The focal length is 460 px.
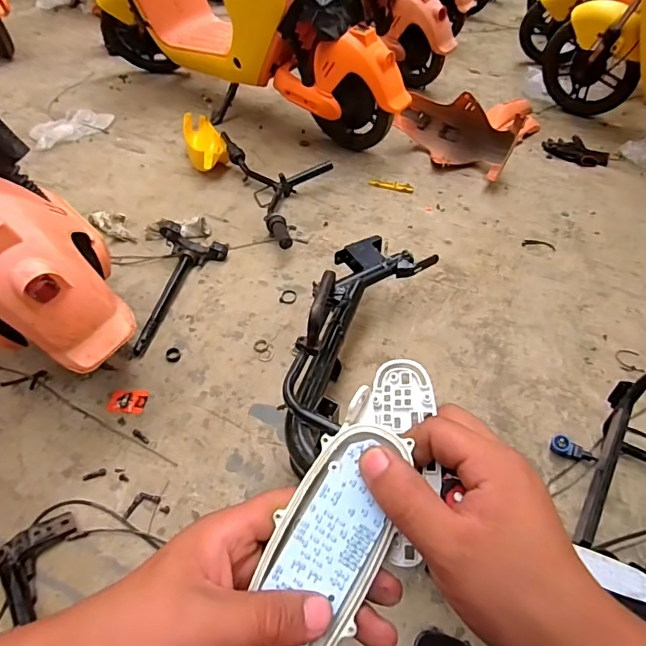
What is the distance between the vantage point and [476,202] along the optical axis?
1.439 m

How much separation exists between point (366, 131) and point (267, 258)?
724mm

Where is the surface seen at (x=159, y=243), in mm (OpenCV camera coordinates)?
(-446, -220, 1269)

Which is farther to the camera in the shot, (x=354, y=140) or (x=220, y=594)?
(x=354, y=140)

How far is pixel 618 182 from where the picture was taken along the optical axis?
60.26 inches

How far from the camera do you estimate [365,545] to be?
23.3 cm

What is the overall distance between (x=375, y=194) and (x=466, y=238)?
343 mm

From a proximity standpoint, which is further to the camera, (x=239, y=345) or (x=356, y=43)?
(x=356, y=43)

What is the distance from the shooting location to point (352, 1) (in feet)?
4.350

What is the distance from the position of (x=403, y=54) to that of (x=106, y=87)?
1341 mm

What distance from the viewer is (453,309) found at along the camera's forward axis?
1123 millimetres

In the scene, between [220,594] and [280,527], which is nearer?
[220,594]

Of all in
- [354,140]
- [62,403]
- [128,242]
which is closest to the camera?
[62,403]

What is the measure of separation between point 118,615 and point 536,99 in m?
2.375

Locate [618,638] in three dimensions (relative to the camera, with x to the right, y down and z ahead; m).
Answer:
(0.122, 0.130, 0.191)

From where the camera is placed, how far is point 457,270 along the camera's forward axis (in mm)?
1218

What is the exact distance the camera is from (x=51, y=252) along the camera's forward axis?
69.9cm

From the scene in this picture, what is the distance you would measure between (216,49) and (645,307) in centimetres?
166.7

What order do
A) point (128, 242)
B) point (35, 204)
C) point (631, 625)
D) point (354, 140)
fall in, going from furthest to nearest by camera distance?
1. point (354, 140)
2. point (128, 242)
3. point (35, 204)
4. point (631, 625)

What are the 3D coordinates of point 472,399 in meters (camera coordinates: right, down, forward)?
(0.307, 0.155, 0.943)

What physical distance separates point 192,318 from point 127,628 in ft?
3.028

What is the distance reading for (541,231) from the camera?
133.2 centimetres

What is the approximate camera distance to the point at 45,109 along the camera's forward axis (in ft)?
6.135
